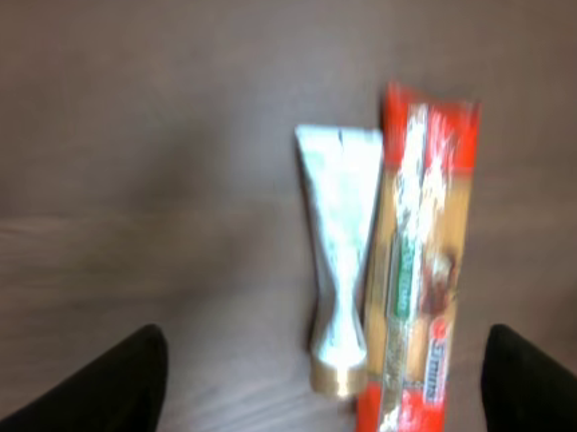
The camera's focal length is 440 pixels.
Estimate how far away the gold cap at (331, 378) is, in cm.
35.0
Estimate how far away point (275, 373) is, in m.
0.37
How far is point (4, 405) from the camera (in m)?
0.33
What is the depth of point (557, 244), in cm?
40.8
